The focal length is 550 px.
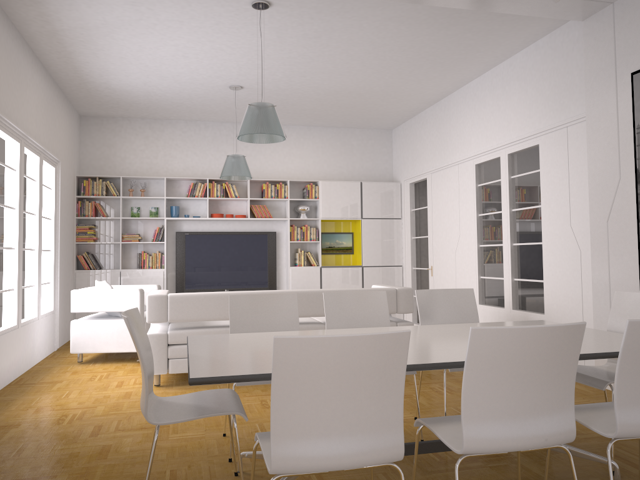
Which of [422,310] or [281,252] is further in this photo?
[281,252]

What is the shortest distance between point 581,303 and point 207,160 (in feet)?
20.6

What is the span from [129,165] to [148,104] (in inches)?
48.8

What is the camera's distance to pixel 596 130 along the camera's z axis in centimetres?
494

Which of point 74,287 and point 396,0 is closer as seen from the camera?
point 396,0

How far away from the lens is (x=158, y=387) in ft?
16.7

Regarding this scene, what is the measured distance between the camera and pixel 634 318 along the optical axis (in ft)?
11.2

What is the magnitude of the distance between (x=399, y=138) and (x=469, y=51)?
3.63 meters

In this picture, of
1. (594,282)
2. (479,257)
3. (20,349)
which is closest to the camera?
(594,282)

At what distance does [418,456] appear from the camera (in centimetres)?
326

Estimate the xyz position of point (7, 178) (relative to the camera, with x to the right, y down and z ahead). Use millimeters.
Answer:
(-3058, -489, 5429)

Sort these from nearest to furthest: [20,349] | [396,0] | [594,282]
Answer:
1. [396,0]
2. [594,282]
3. [20,349]

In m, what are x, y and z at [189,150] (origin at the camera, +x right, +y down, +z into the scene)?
(-2.20, -1.31, 9.34)

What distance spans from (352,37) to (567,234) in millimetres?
3006

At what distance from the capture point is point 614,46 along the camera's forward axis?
4.74 metres

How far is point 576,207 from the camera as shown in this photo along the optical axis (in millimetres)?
5434

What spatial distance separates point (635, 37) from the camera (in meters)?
4.51

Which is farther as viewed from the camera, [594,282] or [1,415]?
[594,282]

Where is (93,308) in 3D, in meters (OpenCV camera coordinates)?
(-2.55, 0.90, 6.25)

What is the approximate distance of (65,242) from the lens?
7.82 metres

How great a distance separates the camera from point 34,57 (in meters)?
6.21

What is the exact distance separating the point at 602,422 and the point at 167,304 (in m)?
3.80

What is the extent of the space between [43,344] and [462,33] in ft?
19.5
